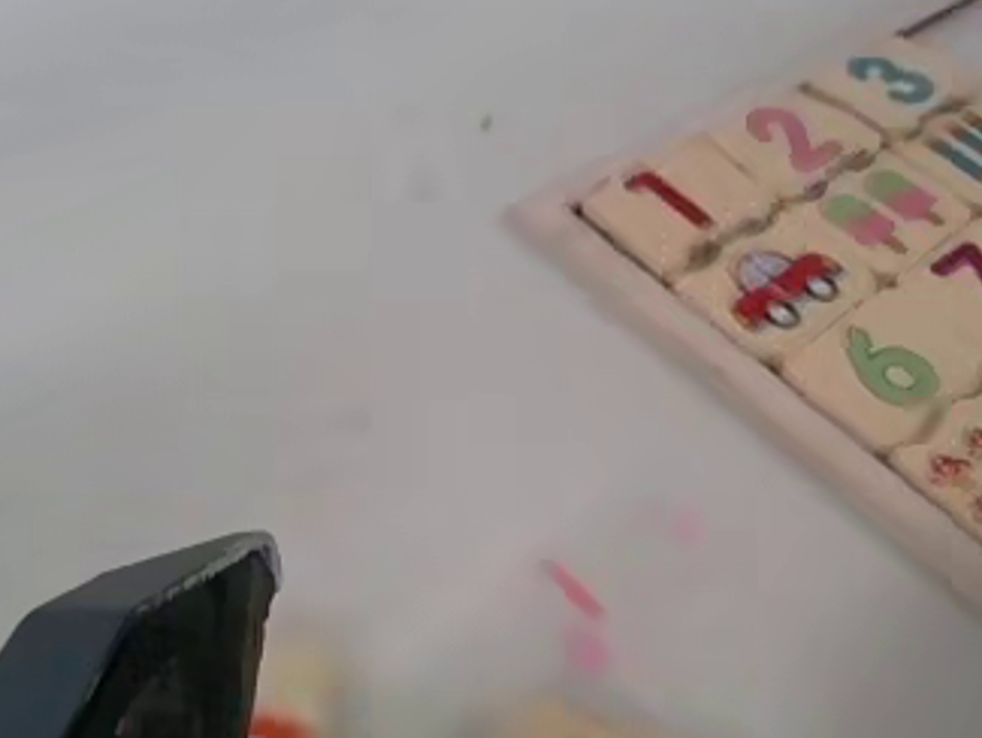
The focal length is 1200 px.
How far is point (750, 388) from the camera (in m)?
0.222
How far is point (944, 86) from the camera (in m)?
0.283
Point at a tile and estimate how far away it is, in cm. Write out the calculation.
Pixel: (889, 361)
Edge pixels: (846, 316), (929, 421)
Span in pixels = √((929 − 846)² + (421 − 316)²) = 134 px
Actual span ≈ 2.7 cm
Depth = focal length × actual span ÷ span in pixels = 1200 × 2.7 ÷ 134 = 24.2 cm
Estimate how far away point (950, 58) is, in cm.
29.3
